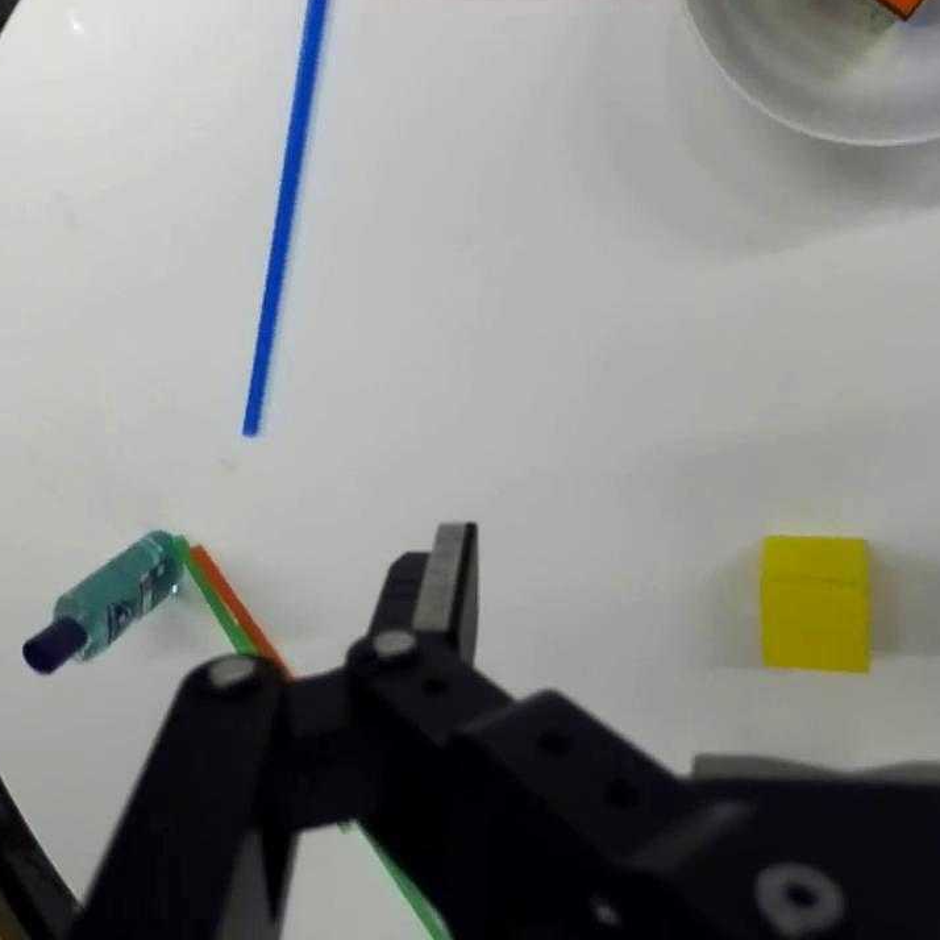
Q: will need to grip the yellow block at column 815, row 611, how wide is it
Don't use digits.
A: Five centimetres.
